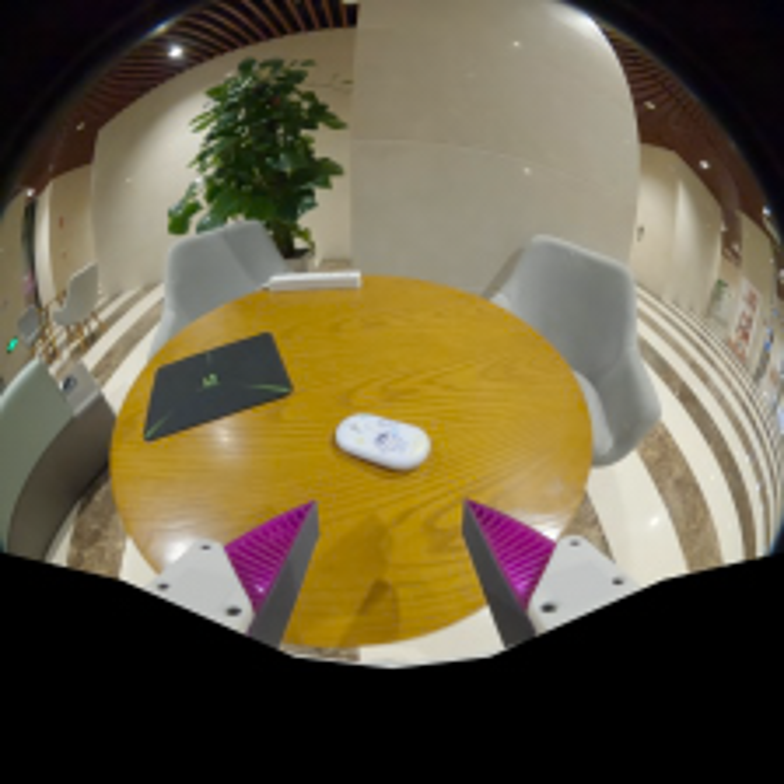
Question: Depth reading at the white mouse located at (x=376, y=439)? Answer in inches. Answer in JSON.
Answer: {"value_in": 12.9}

